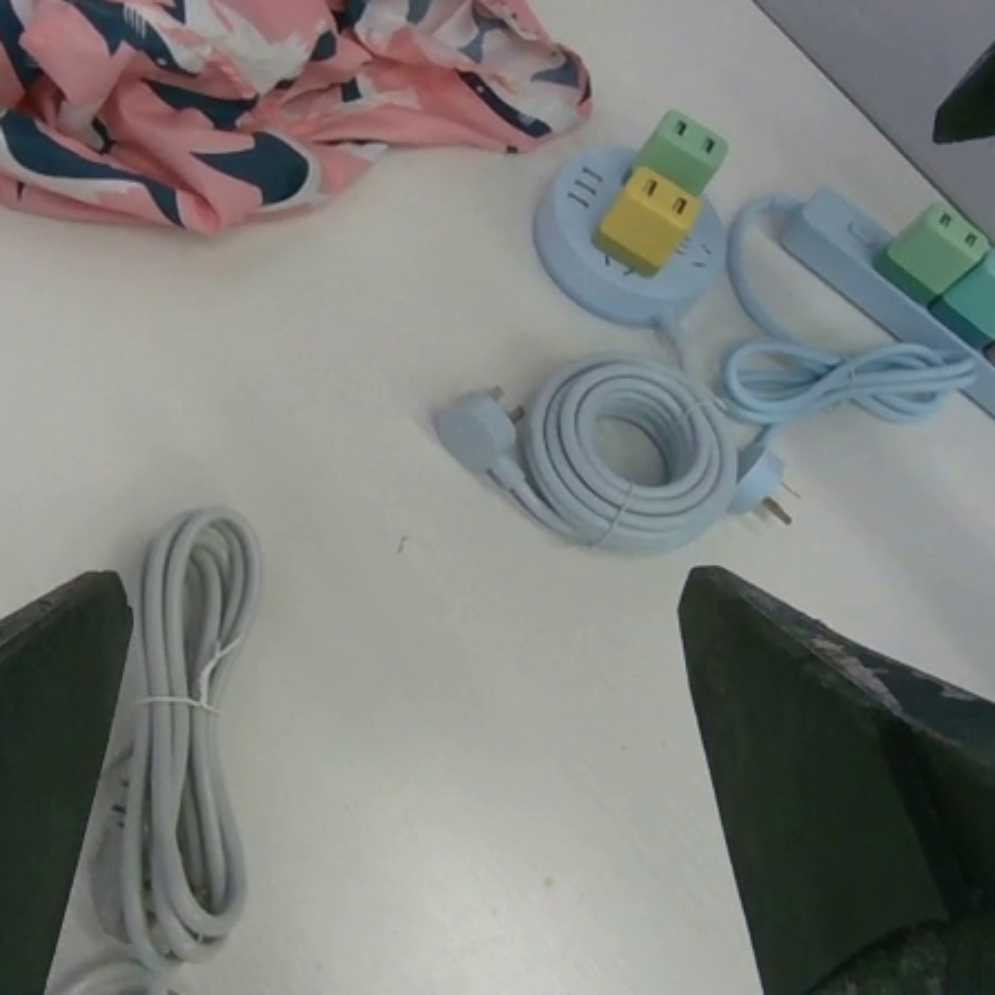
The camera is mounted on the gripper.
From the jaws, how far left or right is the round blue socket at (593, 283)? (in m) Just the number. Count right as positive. 0.101
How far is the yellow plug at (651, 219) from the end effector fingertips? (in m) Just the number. 0.397
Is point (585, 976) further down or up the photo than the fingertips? down
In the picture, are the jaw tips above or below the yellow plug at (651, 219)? below
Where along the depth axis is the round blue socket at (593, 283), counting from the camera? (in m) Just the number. 0.528
